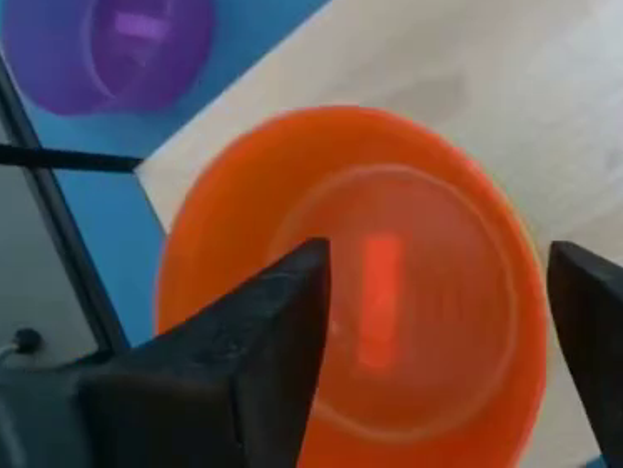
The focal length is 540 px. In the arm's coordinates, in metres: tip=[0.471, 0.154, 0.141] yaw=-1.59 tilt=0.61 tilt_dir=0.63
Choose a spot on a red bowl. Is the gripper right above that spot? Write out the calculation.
Red bowl: pixel (351, 268)
Where the gripper would land: (507, 251)
Error right in the image ≈ -0.055 m
Error up in the image ≈ -0.007 m
Image right, in the arm's axes = (cos(yaw), sin(yaw)) = (cos(-1.59), sin(-1.59)) = (-0.019, -1.000)
Image up, in the arm's axes = (-sin(yaw), cos(yaw)) = (1.000, -0.019)
Move = error right * image right + error up * image up = -0.055 * (-0.019, -1.000) + (-0.007) * (1.000, -0.019) = (-0.006, 0.055) m
Target = tip + move = (0.471, 0.154) + (-0.006, 0.055) = (0.465, 0.209) m
Length of the move = sqrt((-0.006)^2 + 0.055^2) = 0.055 m
Lined up (within 0.02 m)? 0.055 >= 0.02, so no
